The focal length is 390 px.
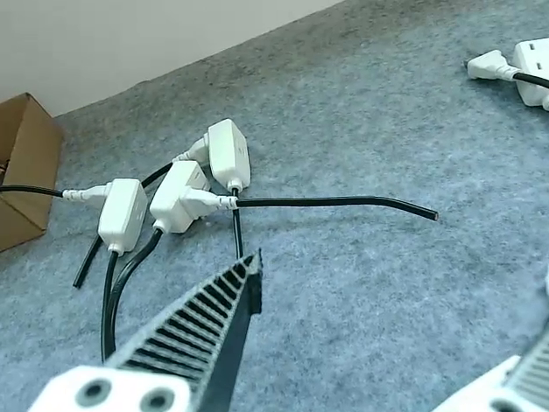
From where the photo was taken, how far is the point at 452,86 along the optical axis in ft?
0.96

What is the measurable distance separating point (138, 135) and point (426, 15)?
0.937 feet

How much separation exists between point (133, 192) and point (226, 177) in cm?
6.7

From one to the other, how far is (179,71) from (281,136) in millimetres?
181

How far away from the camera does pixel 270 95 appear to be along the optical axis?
0.35 metres

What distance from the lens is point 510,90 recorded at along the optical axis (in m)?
0.28

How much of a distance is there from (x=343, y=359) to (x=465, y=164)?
0.14 metres

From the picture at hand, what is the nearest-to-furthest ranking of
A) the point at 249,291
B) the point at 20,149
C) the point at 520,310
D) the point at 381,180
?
1. the point at 249,291
2. the point at 520,310
3. the point at 381,180
4. the point at 20,149

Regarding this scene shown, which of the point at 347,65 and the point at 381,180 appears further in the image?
the point at 347,65

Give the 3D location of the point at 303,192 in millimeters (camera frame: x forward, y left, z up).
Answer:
(271, -20, 10)

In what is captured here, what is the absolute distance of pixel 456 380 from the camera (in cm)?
17.6

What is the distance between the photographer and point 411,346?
0.19m

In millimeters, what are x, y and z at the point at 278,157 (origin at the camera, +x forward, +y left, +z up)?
(300, -3, 37)

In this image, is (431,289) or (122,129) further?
(122,129)

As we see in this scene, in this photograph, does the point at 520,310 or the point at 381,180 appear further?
the point at 381,180

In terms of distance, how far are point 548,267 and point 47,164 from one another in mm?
385

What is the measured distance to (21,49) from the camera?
38.6 cm

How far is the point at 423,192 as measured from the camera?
24.3cm

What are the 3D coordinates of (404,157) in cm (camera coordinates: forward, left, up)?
(26.5, -8.7, 3.3)

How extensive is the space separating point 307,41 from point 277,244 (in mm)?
235

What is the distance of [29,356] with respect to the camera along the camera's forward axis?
0.25 metres

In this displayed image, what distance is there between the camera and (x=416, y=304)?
7.95 inches

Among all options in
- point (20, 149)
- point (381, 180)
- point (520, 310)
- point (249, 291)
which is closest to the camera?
point (249, 291)
